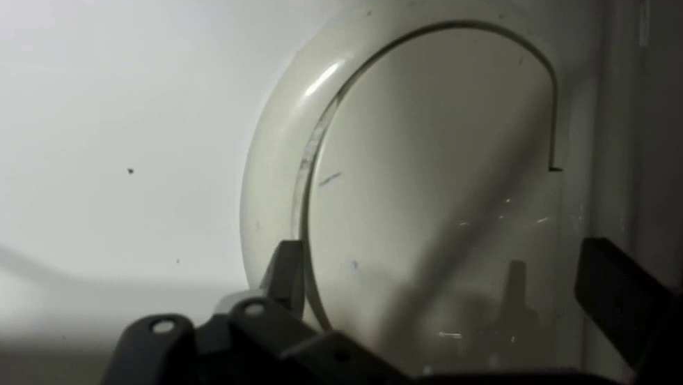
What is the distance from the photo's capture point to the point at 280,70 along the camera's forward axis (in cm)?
15.6

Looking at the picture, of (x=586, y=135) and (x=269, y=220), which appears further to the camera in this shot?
(x=586, y=135)

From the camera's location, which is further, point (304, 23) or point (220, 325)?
point (304, 23)

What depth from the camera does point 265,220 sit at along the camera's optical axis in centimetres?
15.5

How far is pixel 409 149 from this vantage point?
172 mm

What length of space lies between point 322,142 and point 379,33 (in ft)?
0.132

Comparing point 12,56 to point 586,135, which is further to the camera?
point 586,135

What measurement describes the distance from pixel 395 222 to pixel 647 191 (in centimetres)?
15.8

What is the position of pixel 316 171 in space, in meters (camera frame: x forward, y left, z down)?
(0.158, 0.008, -0.006)

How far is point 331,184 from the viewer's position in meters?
0.161

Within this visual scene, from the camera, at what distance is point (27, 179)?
0.131 meters

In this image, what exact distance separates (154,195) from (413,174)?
0.273 feet

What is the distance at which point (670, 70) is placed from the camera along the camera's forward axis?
252 mm

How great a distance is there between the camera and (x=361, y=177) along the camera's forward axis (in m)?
0.165

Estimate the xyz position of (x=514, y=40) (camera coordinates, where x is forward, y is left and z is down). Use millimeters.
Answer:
(185, -63, -55)

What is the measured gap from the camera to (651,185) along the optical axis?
0.836 feet

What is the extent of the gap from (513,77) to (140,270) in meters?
0.142

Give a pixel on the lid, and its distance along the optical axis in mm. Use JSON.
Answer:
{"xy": [427, 135], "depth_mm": 175}
